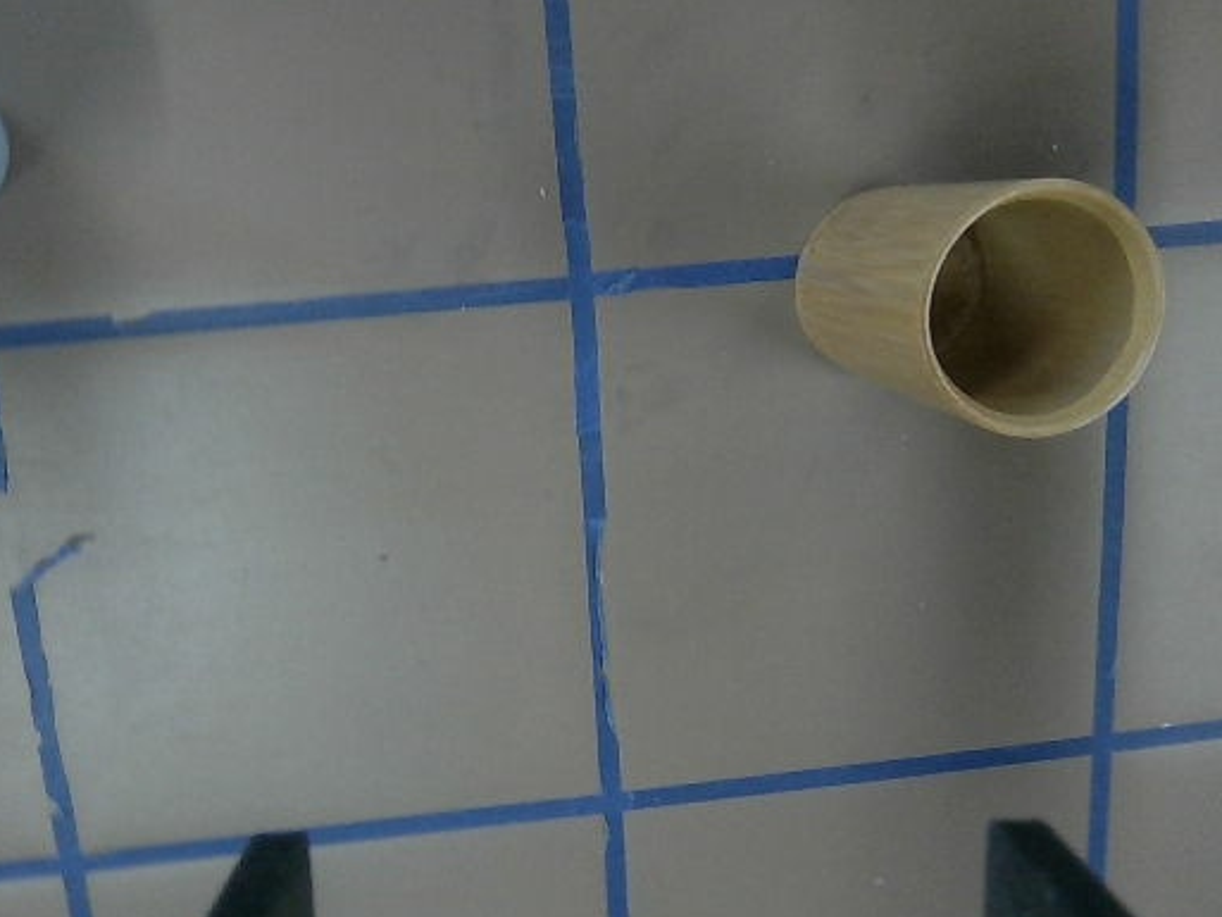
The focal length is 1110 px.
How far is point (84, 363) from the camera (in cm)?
44.9
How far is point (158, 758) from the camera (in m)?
0.489
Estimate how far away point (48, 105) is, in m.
0.427
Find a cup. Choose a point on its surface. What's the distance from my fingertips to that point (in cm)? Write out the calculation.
Where the fingertips would meet: pixel (641, 849), depth ≈ 16.0 cm
Cup: pixel (1001, 301), depth ≈ 44.2 cm
Forward = object depth - fingertip depth = 44.2 - 16.0 = 28.2 cm
Right of the fingertips ≈ 16.4 cm
Down from the fingertips ≈ -11.7 cm
Distance = sqrt(forward^2 + right^2 + down^2) = sqrt(28.2^2 + 16.4^2 + (-11.7)^2) = 34.7 cm
